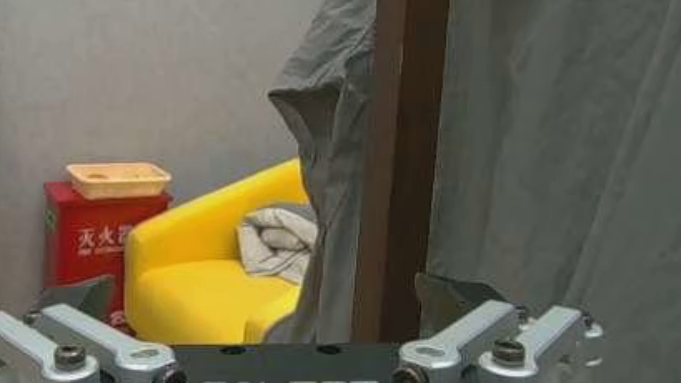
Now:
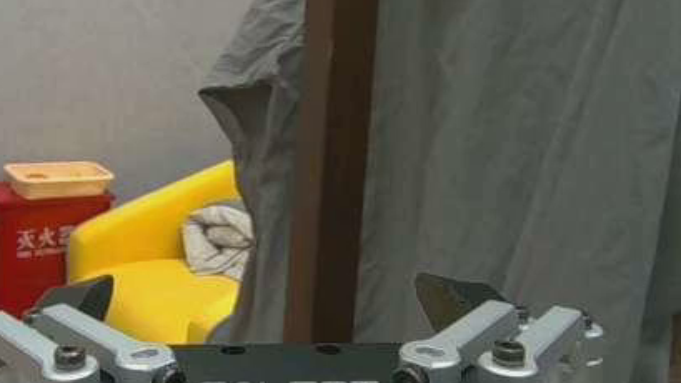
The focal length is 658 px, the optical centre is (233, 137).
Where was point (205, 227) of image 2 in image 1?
[260, 229]
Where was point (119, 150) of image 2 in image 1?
[176, 153]
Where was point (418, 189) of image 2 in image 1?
[486, 191]
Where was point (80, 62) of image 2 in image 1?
[139, 66]
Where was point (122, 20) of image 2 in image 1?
[180, 26]
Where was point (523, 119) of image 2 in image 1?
[591, 125]
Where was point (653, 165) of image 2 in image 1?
out of view
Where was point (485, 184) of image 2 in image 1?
[552, 187]
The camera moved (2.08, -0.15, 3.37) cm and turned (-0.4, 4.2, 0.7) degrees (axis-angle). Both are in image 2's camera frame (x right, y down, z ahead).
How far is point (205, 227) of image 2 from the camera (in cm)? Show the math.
Same point in image 1: (260, 229)
Lens distortion: small
With the camera's turn undone = (260, 229) rotated by (0.4, -4.2, -0.7) degrees = (213, 224)
Disparity in x = 213 − 205 = 8 px, too small to triangulate
Estimated depth ≈ 194.5 cm
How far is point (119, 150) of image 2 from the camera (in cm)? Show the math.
Same point in image 1: (176, 153)
Lens distortion: small
With the camera's turn undone = (176, 153) rotated by (0.4, -4.2, -0.7) degrees = (127, 150)
Disparity in x = 127 − 119 = 8 px, too small to triangulate
Estimated depth ≈ 217.9 cm
